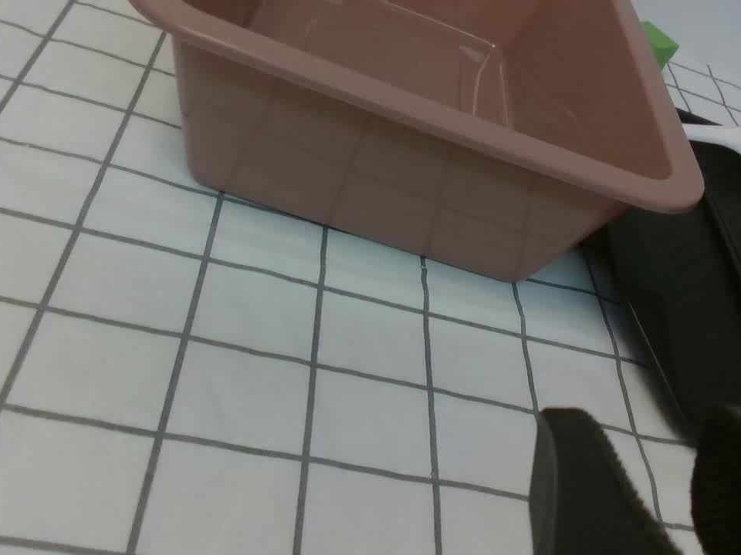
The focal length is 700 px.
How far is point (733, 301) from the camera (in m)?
0.383
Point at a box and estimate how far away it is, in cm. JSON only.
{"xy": [419, 178], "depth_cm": 27.0}
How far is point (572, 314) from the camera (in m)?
0.333
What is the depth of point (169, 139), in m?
0.313
